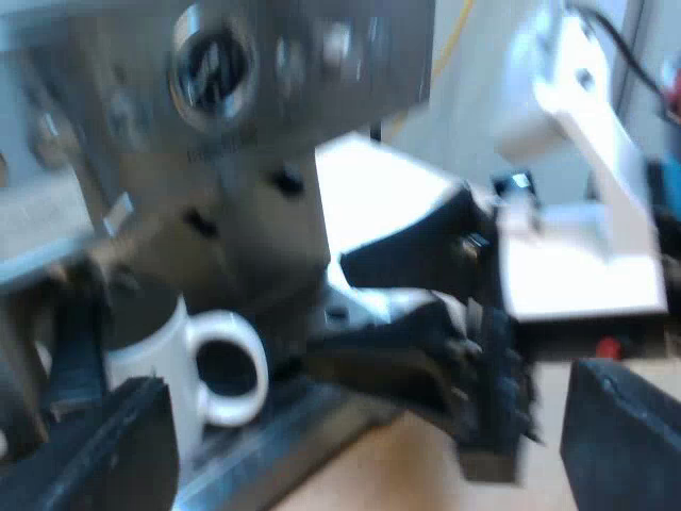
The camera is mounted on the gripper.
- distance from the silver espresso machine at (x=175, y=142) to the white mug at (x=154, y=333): 4.6 inches.
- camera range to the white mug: 13.8 inches.
